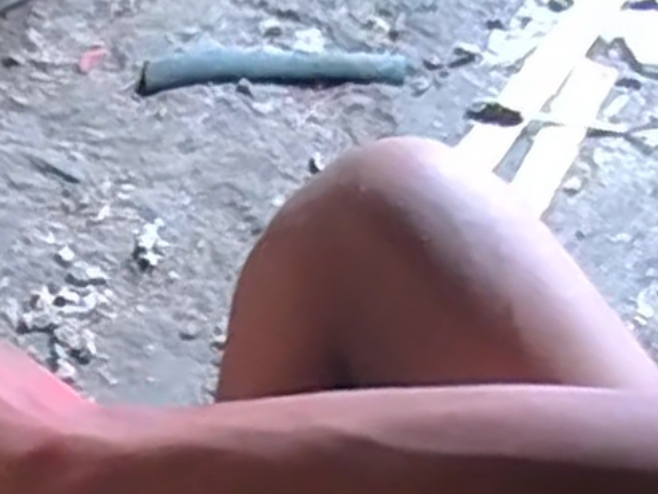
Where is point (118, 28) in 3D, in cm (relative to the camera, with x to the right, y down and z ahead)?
(-16.8, -17.3, 84.2)

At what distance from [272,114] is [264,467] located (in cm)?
42.9

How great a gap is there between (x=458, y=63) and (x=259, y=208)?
210 mm

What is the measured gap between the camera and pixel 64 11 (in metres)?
0.856

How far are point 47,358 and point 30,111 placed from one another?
22.5 centimetres

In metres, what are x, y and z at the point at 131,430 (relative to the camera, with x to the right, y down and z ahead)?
(-0.081, 0.076, 0.428)

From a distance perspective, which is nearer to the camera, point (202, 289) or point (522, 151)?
point (202, 289)

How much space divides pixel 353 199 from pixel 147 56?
40.7 centimetres

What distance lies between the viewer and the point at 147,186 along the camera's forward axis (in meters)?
0.737

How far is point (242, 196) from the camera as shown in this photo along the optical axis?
0.744m

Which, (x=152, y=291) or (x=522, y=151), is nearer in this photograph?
(x=152, y=291)

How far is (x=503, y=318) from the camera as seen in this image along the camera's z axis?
0.433 m

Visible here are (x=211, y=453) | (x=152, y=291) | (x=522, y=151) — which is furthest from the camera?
(x=522, y=151)

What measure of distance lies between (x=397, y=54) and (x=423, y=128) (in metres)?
0.080

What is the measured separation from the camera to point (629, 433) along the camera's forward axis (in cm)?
35.8

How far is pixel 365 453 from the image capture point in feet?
1.291

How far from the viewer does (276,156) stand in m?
0.771

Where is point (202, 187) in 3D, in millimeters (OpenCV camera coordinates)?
(-90, -42, 745)

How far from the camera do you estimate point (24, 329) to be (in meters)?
0.652

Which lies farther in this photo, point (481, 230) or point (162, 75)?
point (162, 75)

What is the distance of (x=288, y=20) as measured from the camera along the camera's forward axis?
850mm

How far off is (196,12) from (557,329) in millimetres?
511

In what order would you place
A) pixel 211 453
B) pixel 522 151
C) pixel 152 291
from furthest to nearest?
pixel 522 151 → pixel 152 291 → pixel 211 453
